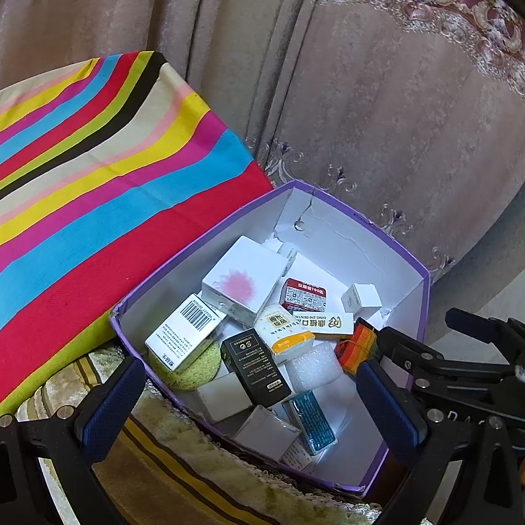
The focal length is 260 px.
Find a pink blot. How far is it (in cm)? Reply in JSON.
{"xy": [237, 285], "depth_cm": 26.6}
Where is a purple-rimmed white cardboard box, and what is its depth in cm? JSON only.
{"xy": [335, 239], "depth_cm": 37.0}
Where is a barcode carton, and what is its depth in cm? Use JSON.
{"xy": [193, 326], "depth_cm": 22.9}
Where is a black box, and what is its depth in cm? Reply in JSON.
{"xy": [246, 356], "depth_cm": 25.5}
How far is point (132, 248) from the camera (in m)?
0.217
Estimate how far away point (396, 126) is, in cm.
59.4
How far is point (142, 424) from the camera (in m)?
0.120
